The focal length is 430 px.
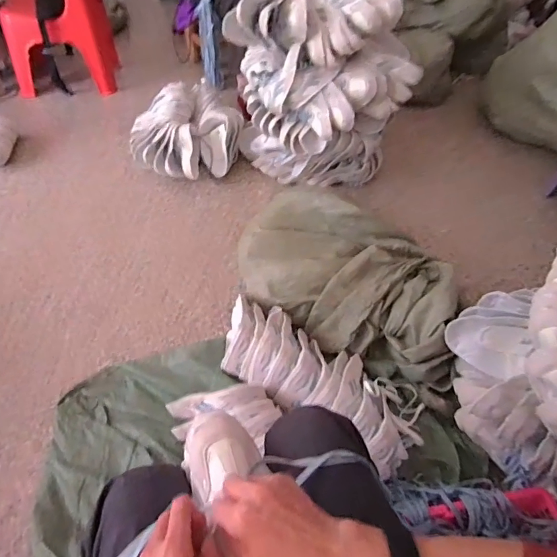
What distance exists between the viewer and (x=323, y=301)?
43.48 inches

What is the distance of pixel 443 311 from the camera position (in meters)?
1.07

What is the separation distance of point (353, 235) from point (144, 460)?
0.76m

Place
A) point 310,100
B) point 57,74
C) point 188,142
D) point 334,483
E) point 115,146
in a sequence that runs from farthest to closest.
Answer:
point 57,74 → point 115,146 → point 188,142 → point 310,100 → point 334,483

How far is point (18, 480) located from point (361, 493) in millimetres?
765

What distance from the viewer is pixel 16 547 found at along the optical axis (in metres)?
0.82

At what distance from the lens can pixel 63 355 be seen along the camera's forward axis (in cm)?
107.8

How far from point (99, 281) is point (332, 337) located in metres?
0.71

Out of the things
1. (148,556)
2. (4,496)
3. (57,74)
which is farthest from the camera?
(57,74)

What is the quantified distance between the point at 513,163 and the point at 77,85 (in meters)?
2.00

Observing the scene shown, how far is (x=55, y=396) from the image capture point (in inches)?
39.59

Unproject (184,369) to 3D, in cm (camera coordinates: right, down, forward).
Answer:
(-23.2, 22.2, 105.9)

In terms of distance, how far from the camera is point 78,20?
5.732 ft

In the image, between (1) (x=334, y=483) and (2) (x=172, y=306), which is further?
(2) (x=172, y=306)

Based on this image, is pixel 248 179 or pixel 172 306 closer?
pixel 172 306

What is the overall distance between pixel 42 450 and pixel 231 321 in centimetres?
51.9

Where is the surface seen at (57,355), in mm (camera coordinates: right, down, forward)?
(-556, 191, 1080)

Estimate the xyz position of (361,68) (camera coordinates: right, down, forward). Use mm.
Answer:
(253, -640, 1284)

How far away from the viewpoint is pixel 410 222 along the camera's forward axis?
1704 millimetres

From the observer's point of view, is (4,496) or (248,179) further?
(248,179)

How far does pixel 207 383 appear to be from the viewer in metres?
1.02

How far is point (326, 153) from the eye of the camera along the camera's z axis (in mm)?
1504

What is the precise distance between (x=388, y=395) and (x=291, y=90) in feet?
3.06
